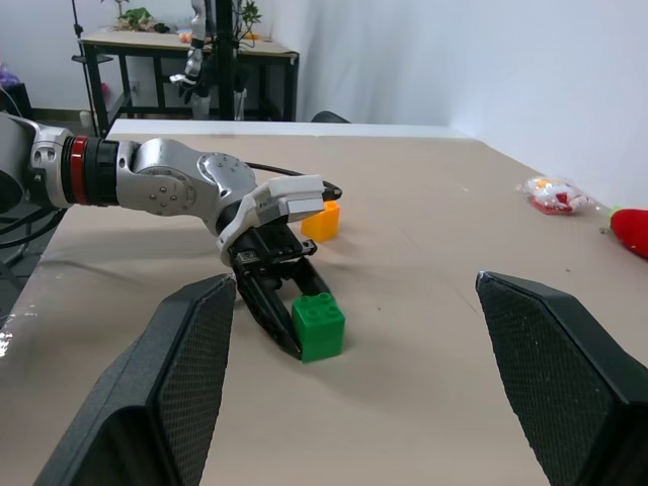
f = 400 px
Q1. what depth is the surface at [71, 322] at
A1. 30.6 cm

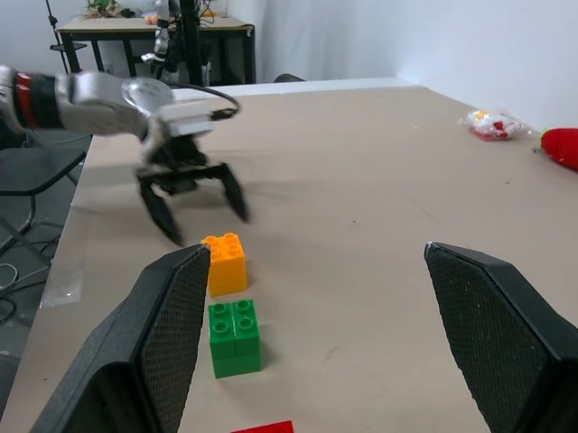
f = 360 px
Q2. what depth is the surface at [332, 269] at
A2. 31.9 cm

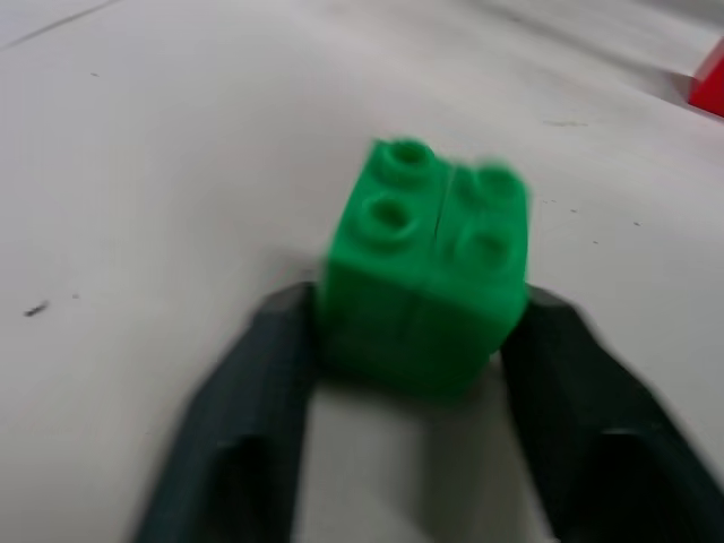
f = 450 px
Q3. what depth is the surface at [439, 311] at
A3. 7.6 cm

